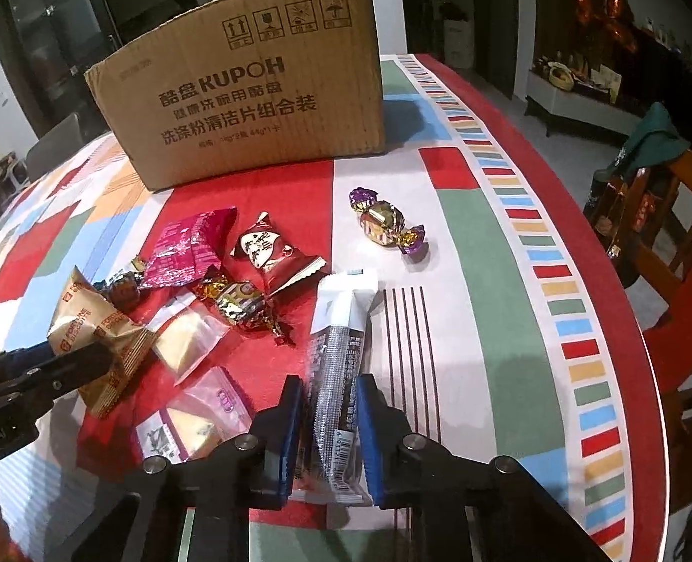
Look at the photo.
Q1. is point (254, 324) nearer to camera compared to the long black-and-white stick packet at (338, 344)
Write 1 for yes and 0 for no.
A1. 0

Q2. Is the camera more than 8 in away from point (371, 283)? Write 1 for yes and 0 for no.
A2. 0

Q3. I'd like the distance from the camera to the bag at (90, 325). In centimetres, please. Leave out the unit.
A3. 12.4

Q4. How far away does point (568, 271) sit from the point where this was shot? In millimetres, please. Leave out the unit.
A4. 149

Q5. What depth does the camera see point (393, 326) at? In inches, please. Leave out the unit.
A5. 5.7

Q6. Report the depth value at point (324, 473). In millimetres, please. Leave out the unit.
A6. 95

